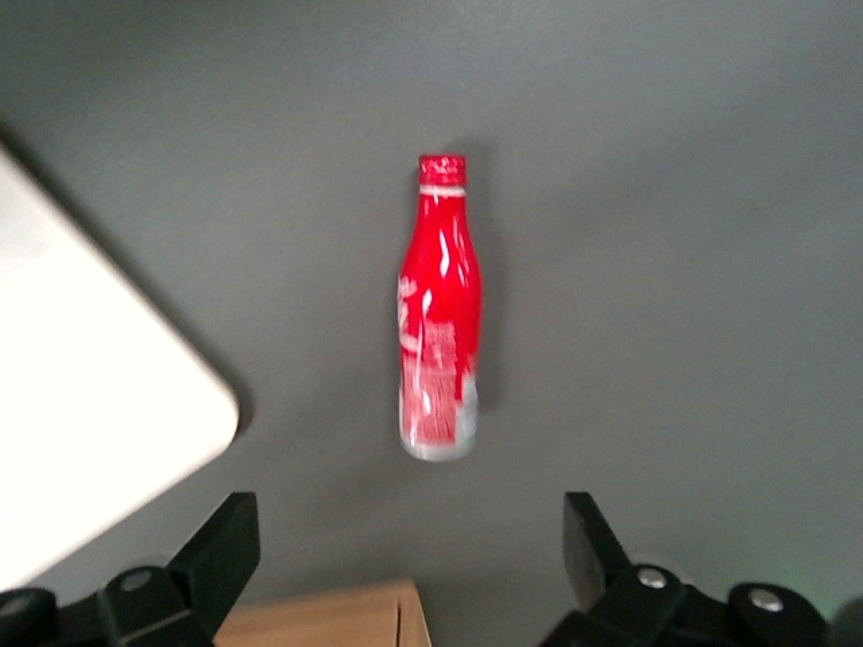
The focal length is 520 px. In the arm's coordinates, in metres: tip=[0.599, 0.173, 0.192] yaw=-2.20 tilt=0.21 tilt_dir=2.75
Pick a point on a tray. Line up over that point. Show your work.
Tray: at (81, 403)
Where the gripper would land: (407, 319)
Error right in the image ≈ -0.231 m
Error up in the image ≈ -0.063 m
Image right, in the arm's axes = (cos(yaw), sin(yaw)) = (cos(-2.20), sin(-2.20)) = (-0.589, -0.808)
Image up, in the arm's axes = (-sin(yaw), cos(yaw)) = (0.808, -0.589)
Move = error right * image right + error up * image up = -0.231 * (-0.589, -0.808) + (-0.063) * (0.808, -0.589) = (0.085, 0.224) m
Target = tip + move = (0.599, 0.173) + (0.085, 0.224) = (0.684, 0.397) m
Distance to move = sqrt(0.085^2 + 0.224^2) = 0.240 m
Lined up to begin with (within 0.02 m)? 0.240 >= 0.02, so no
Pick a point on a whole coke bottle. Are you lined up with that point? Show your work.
Whole coke bottle: at (437, 317)
Where the gripper would land: (407, 319)
Error right in the image ≈ 0.018 m
Error up in the image ≈ 0.002 m
Image right, in the arm's axes = (cos(yaw), sin(yaw)) = (cos(-2.20), sin(-2.20)) = (-0.589, -0.808)
Image up, in the arm's axes = (-sin(yaw), cos(yaw)) = (0.808, -0.589)
Move = error right * image right + error up * image up = 0.018 * (-0.589, -0.808) + 0.002 * (0.808, -0.589) = (-0.009, -0.016) m
Target = tip + move = (0.599, 0.173) + (-0.009, -0.016) = (0.590, 0.157) m
Distance to move = sqrt((-0.009)^2 + (-0.016)^2) = 0.018 m
Lined up (within 0.02 m)? 0.018 < 0.02, so yes
